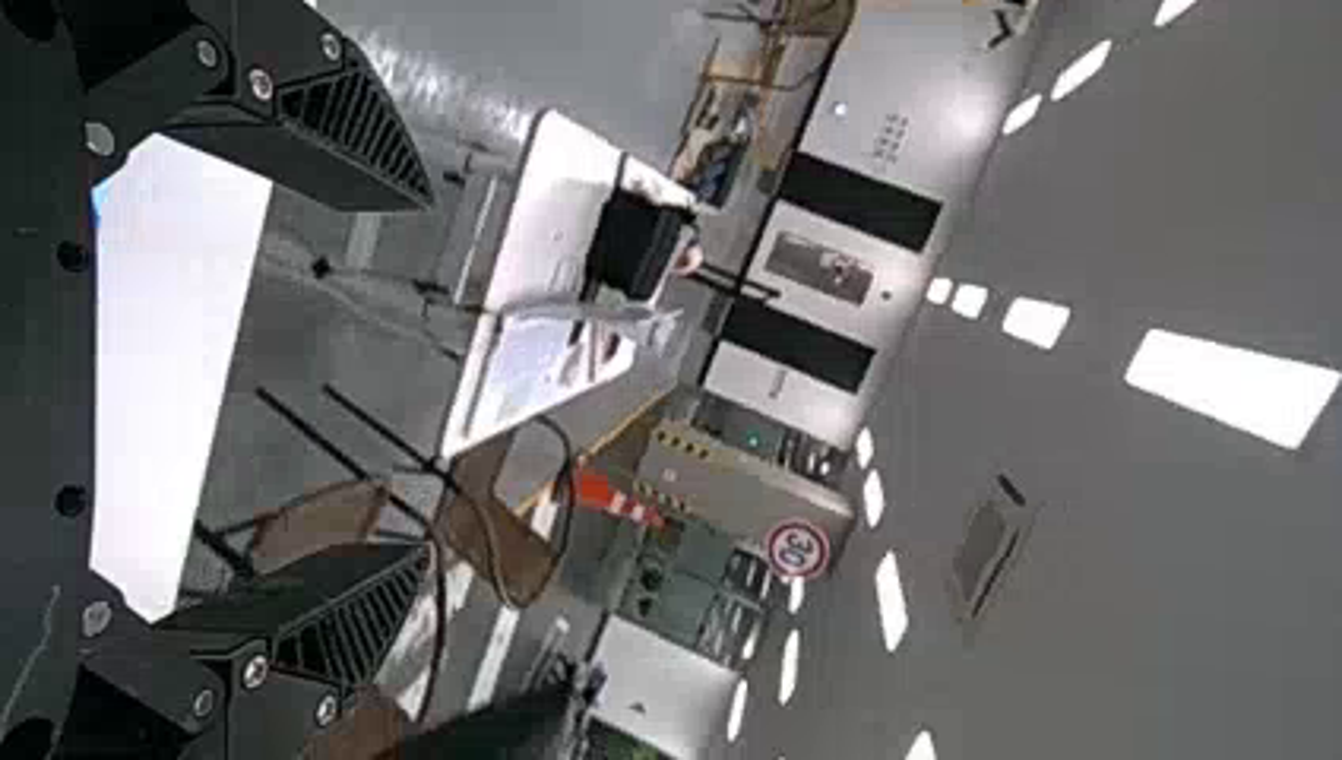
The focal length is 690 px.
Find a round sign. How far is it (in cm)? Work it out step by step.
Position in the image: (799, 543)
Edges: (767, 549), (827, 549)
Size in the image = 827 − 767 = 60 px
Physical size ≈ 44.9 cm
Distance from the camera = focal length × physical size ÷ size in the image = 690 × 44.9 ÷ 60 = 516.4 cm
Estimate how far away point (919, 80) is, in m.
8.690
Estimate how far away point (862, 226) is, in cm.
909.6
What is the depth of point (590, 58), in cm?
279.1
